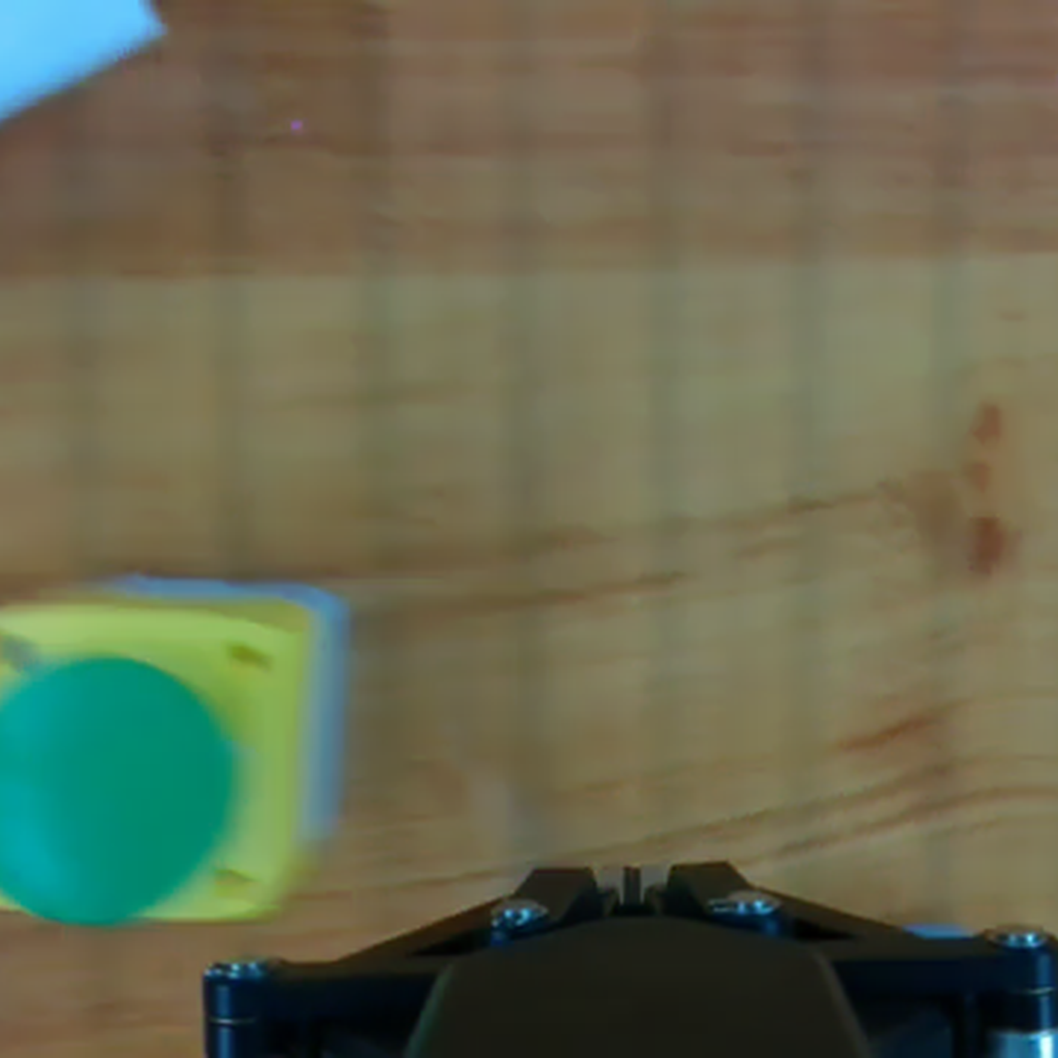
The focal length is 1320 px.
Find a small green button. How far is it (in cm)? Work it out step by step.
Position in the image: (92, 762)
Edge pixels: (13, 689), (169, 892)
Span in pixels = sqrt((169 - 13)^2 + (892 - 689)^2) = 256 px
Actual span ≈ 5.6 cm
Depth = focal length * actual span / span in pixels = 1320 * 5.6 / 256 = 28.9 cm
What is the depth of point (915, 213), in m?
0.38
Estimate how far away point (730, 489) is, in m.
0.38
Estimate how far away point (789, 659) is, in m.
0.39
